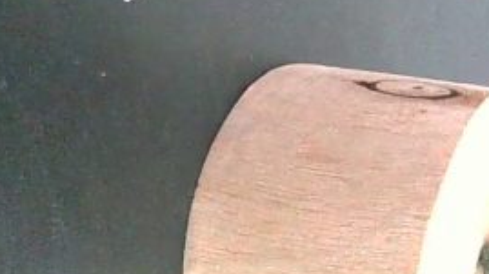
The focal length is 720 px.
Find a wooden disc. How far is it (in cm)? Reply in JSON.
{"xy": [357, 189], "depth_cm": 13.5}
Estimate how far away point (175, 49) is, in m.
0.143
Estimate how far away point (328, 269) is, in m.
0.134
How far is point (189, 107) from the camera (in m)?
0.150
